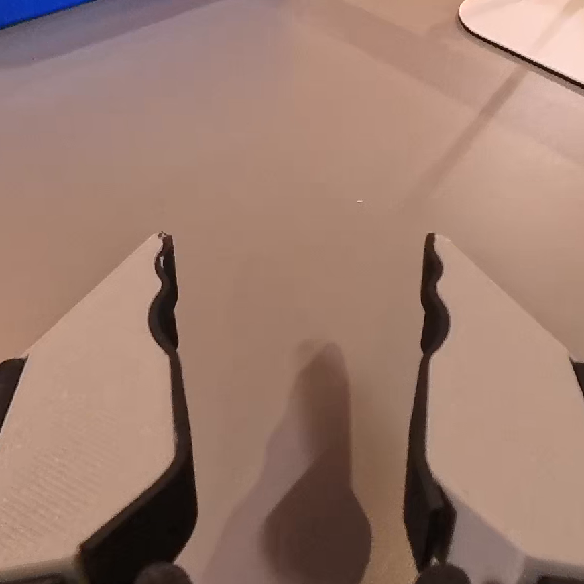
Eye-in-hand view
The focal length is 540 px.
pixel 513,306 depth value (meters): 0.103
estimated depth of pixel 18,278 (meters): 0.217
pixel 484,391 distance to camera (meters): 0.084
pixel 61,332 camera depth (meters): 0.097
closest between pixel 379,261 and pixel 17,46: pixel 379,261
